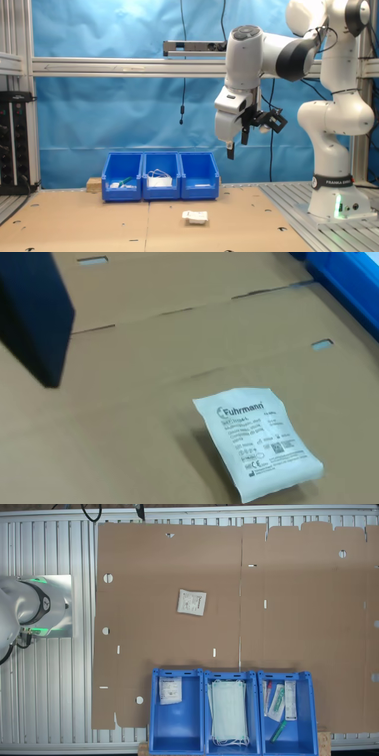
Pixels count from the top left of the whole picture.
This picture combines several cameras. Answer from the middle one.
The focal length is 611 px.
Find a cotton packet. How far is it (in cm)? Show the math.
Pixel: (258, 444)
Edges: (236, 388), (285, 488)
Apparent size = sqrt((285 - 236)^2 + (488 - 388)^2) = 111 px
True size ≈ 8.6 cm
Depth = focal length * true size / apparent size = 611 * 8.6 / 111 = 47.3 cm
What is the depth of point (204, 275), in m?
0.599
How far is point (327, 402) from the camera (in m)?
0.540
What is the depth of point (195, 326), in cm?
54.5
